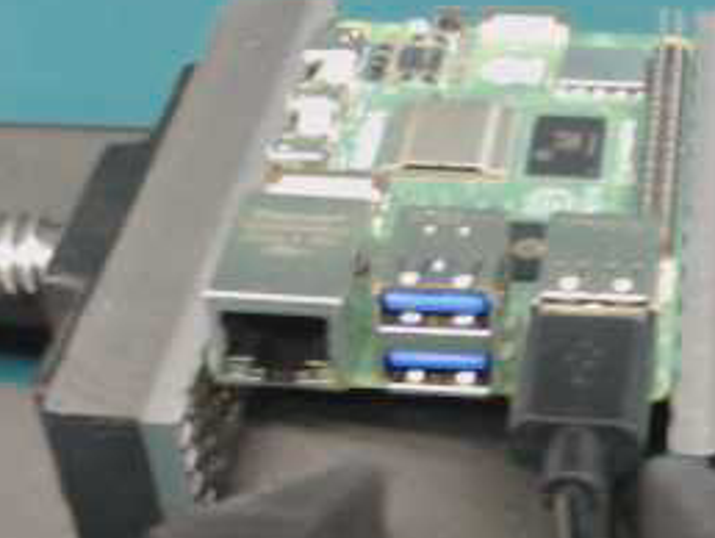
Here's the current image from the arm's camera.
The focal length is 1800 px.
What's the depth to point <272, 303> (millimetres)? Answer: 205 millimetres
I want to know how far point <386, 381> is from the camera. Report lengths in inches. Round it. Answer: 8 inches
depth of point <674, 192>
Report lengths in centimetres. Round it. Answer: 24 centimetres
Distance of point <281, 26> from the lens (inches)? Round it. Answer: 11 inches
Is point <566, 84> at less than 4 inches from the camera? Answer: no
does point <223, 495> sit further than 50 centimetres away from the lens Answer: no
